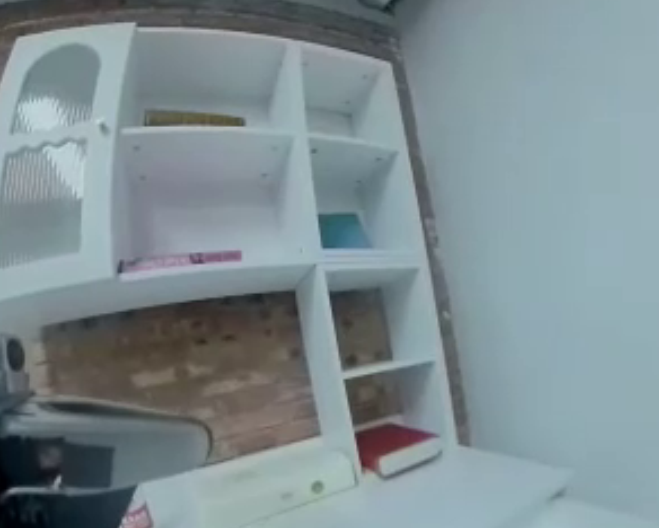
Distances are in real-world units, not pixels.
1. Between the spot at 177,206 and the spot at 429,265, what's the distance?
86.9 cm
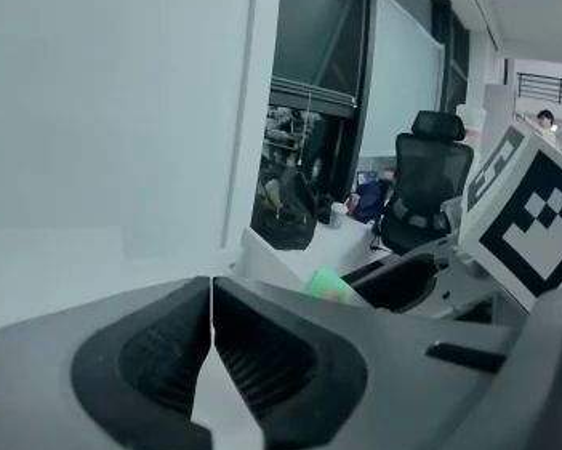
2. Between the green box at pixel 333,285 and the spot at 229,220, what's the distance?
67.5 cm
